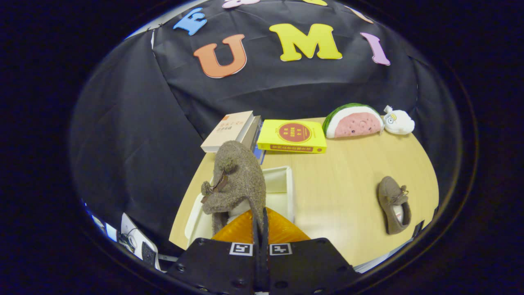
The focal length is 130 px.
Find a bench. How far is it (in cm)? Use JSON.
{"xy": [339, 192], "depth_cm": 34.1}
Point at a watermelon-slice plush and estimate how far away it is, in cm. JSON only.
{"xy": [353, 121], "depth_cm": 44.3}
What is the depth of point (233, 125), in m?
0.58
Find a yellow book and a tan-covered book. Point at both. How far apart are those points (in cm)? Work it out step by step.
Yellow book: at (292, 136), depth ≈ 50.9 cm
Tan-covered book: at (227, 131), depth ≈ 54.5 cm
Gap in the image plane ≈ 27.2 cm
Depth gap = 54.5 - 50.9 = 3.6 cm
Straight-line distance = sqrt(gap in the image plane^2 + depth gap^2) = sqrt(27.2^2 + 3.6^2) = 27.4 cm
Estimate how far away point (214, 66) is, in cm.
60.9
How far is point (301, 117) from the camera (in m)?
0.80
